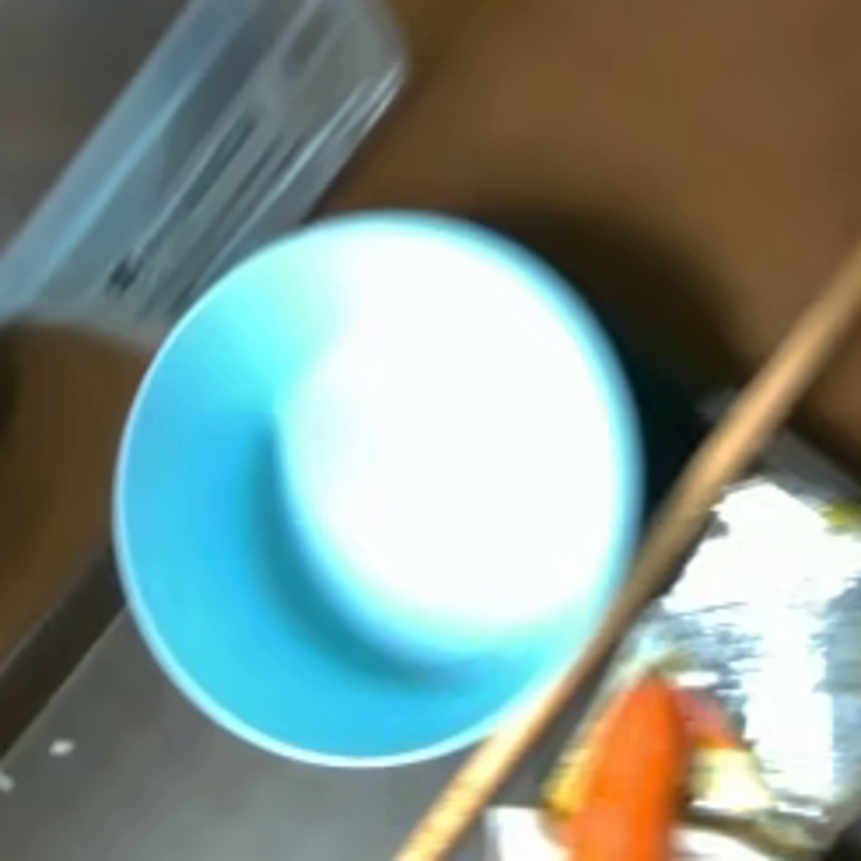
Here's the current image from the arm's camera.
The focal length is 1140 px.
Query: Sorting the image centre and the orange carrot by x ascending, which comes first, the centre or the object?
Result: the centre
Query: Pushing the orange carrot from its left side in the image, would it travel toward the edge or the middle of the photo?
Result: the edge
